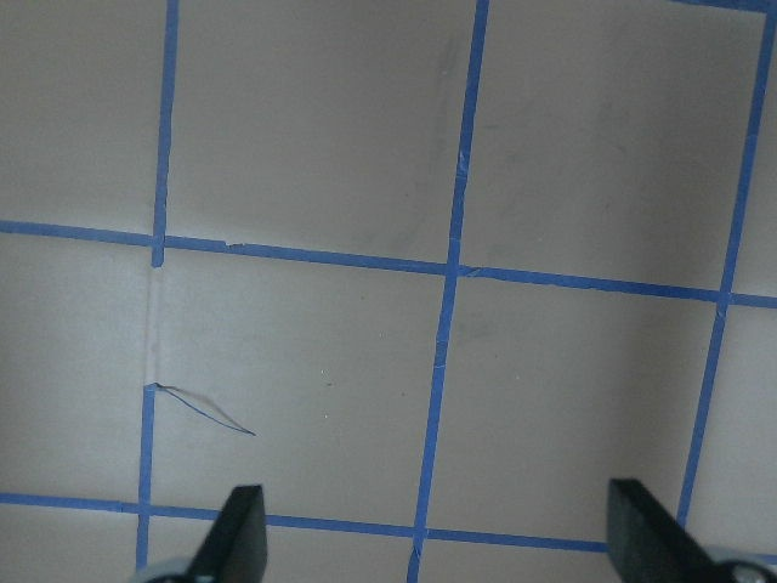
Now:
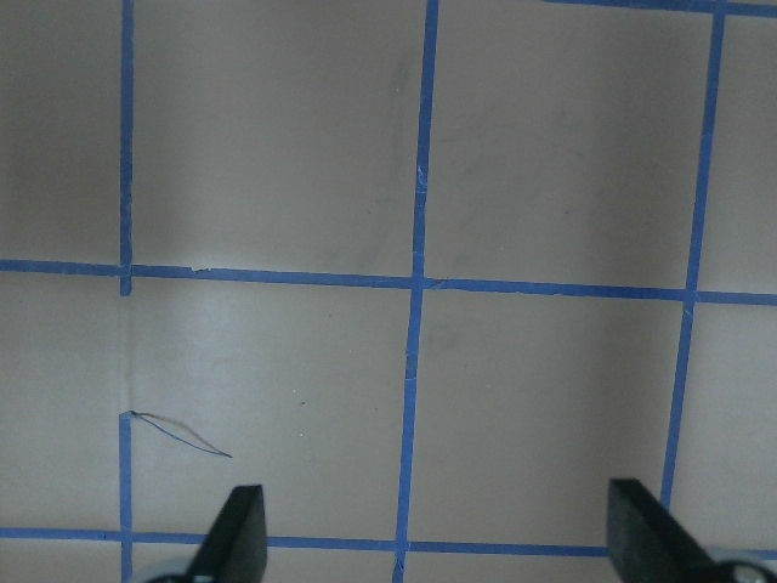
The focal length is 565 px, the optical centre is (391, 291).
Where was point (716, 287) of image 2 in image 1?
[751, 290]
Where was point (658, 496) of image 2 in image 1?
[673, 497]
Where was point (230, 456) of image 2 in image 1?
[253, 433]
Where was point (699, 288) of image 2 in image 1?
[734, 290]
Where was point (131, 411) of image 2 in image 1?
[156, 383]
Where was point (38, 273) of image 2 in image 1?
[69, 240]
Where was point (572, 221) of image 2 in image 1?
[611, 216]
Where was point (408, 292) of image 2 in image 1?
[442, 278]
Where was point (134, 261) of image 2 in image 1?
[167, 232]
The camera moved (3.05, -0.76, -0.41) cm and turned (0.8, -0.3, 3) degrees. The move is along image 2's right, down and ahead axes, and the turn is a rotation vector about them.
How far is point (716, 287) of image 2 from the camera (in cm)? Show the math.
Match in image 1: (751, 290)
Lens distortion: small
With the camera's turn undone = (751, 290) rotated by (-0.8, 0.3, -3) degrees = (755, 279)
Shift in x = 755 - 716 = 39 px
Pixels from centre = 755 - 391 = 364 px
Depth = (focal length * move right - pixels from centre * move ahead) / shift = (565 * 3.05 - 364 * (-0.41)) / 39 = (1723.25 - (-149.24)) / 39 = 1872.49 / 39 = 48.0 cm
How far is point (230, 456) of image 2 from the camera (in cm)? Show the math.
Match in image 1: (253, 433)
Lens distortion: small
With the camera's turn undone = (253, 433) rotated by (-0.8, 0.3, -3) degrees = (263, 448)
Shift in x = 263 - 230 = 33 px
Pixels from centre = 263 - 391 = -128 px
Depth = (focal length * move right - pixels from centre * move ahead) / shift = (565 * 3.05 - (-128) * (-0.41)) / 33 = (1723.25 - 52.48) / 33 = 1670.77 / 33 = 50.6 cm
